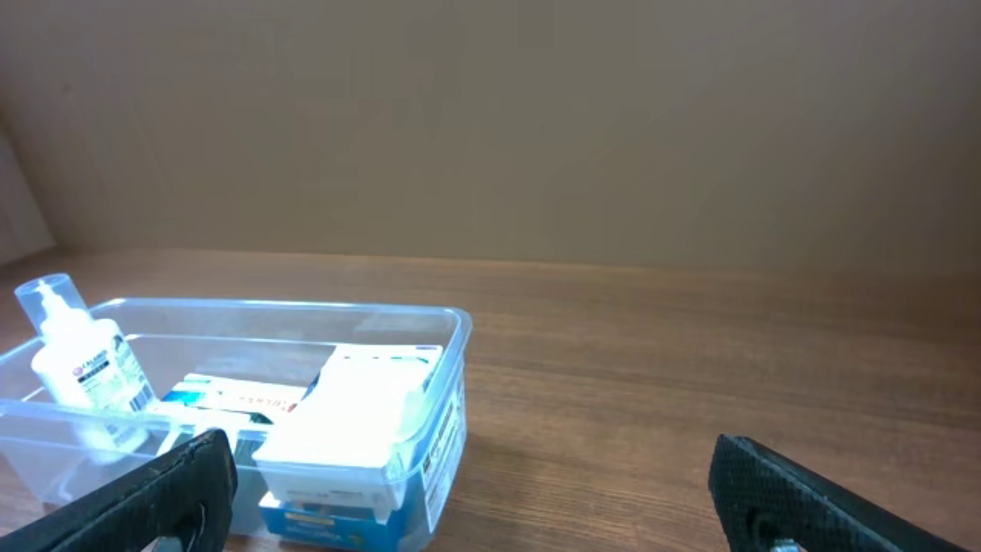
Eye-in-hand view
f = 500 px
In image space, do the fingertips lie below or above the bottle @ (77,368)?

Below

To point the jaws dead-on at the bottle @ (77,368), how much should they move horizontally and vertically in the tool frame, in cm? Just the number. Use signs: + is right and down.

[-27.7, 12.5]

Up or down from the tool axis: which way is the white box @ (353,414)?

down

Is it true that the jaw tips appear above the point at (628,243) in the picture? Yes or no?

No

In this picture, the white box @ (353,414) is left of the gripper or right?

left

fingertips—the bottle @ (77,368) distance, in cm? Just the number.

36.5

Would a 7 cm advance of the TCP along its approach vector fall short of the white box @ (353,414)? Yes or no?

Yes

